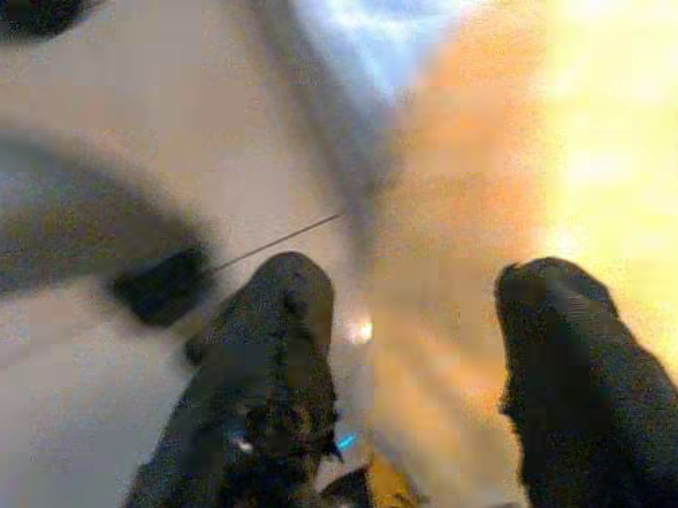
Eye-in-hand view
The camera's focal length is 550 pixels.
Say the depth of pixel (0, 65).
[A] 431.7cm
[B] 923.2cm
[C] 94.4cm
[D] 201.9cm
C

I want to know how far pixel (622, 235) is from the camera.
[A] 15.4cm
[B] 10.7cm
A

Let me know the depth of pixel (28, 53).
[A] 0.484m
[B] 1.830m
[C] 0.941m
C

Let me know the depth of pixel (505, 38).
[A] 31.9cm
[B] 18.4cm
B

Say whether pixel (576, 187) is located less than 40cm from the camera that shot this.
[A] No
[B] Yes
B

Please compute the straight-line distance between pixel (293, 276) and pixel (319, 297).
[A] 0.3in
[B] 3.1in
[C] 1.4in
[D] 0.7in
A

